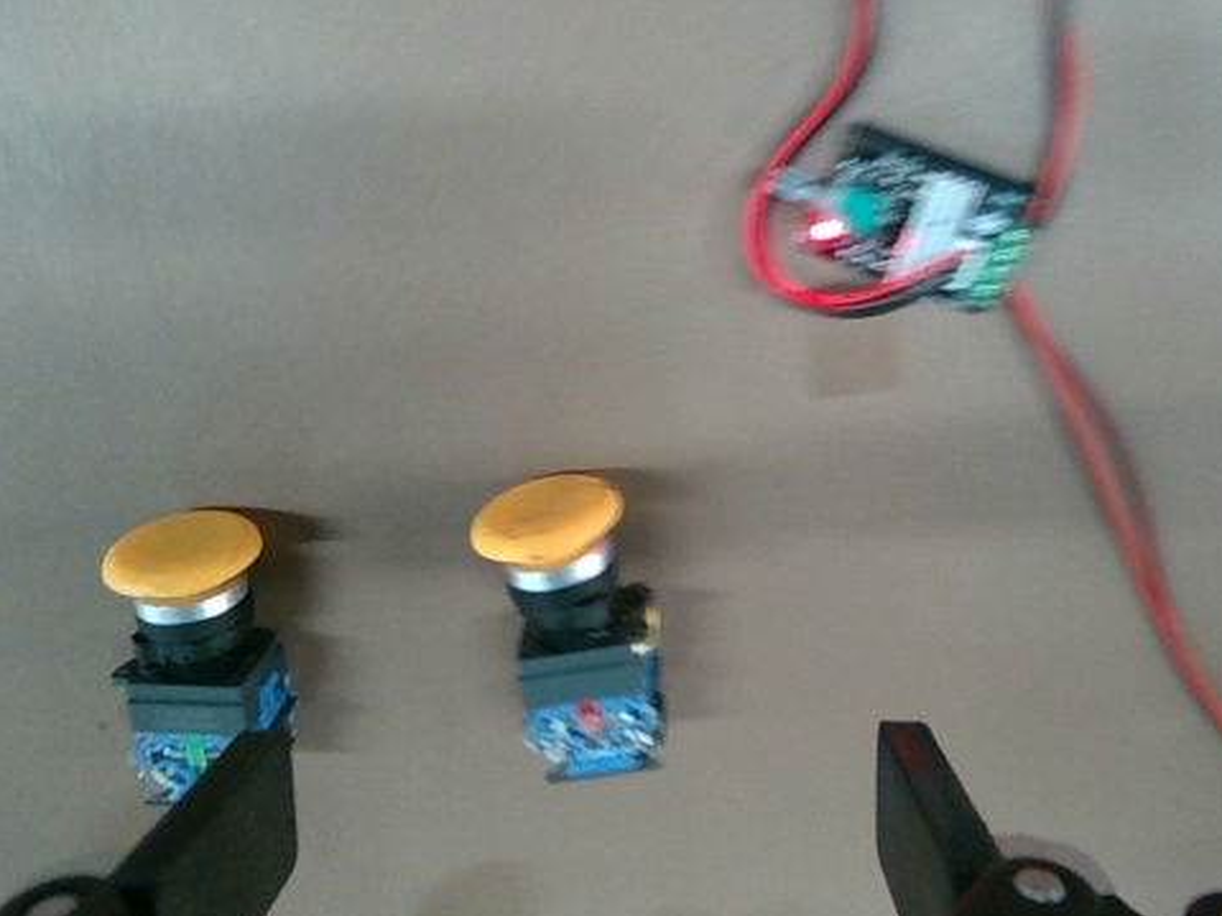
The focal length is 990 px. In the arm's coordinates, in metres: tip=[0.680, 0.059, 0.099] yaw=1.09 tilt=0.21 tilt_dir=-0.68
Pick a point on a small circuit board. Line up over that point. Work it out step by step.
Small circuit board: pixel (914, 223)
Spot straight below the gripper: (632, 477)
Error right in the picture ≈ 0.073 m
Error up in the picture ≈ 0.071 m
Picture right, in the arm's axes = (cos(yaw), sin(yaw)) = (cos(1.09), sin(1.09)) = (0.462, 0.887)
Picture up, in the arm's axes = (-sin(yaw), cos(yaw)) = (-0.887, 0.462)
Move = error right * picture right + error up * picture up = 0.073 * (0.462, 0.887) + 0.071 * (-0.887, 0.462) = (-0.029, 0.098) m
New position = tip + move = (0.680, 0.059) + (-0.029, 0.098) = (0.651, 0.157) m
Distance to move = sqrt((-0.029)^2 + 0.098^2) = 0.102 m
Lined up already (within 0.02 m)? 0.102 >= 0.02, so no
